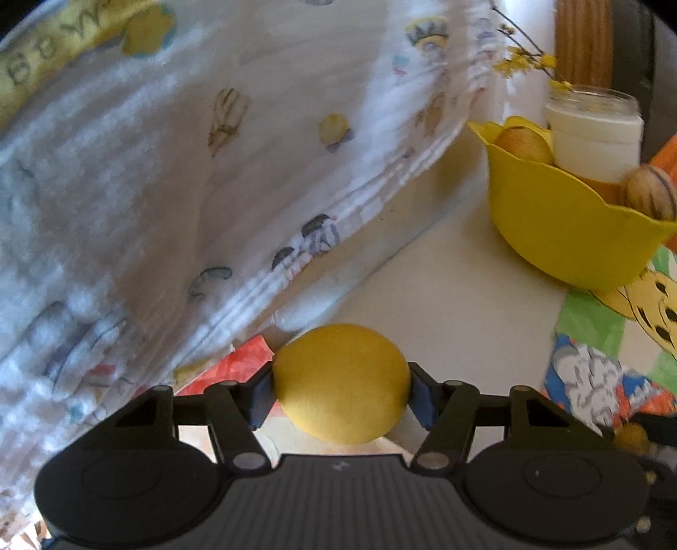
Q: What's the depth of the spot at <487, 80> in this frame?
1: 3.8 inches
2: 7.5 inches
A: 2
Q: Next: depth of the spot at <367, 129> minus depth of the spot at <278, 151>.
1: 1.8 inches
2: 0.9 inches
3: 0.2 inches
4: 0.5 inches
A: 2
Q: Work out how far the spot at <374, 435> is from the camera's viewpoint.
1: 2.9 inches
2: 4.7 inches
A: 2
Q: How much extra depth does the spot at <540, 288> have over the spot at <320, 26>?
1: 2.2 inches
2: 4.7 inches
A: 2
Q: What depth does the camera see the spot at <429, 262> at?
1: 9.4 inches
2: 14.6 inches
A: 1
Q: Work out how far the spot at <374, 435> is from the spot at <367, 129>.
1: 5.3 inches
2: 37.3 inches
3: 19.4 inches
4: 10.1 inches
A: 1
